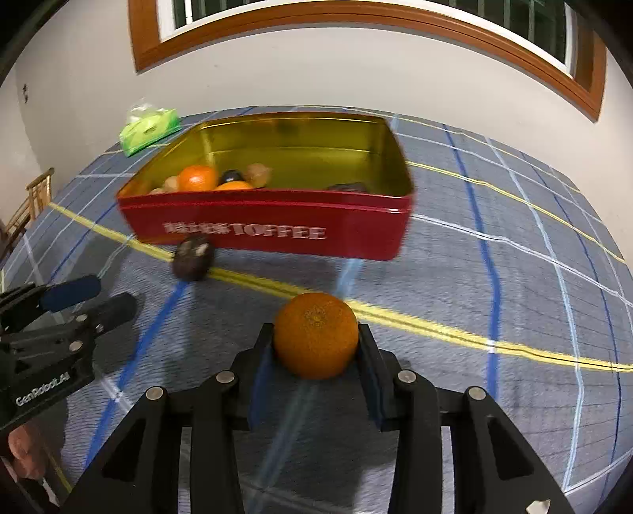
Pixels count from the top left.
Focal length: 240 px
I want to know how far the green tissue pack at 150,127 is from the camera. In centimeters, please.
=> ~35.2 centimeters.
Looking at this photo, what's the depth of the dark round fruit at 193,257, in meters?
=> ~0.142 meters.
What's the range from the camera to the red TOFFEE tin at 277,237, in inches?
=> ~6.2 inches.
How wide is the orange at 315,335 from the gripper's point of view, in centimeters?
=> ~3.7 centimeters.
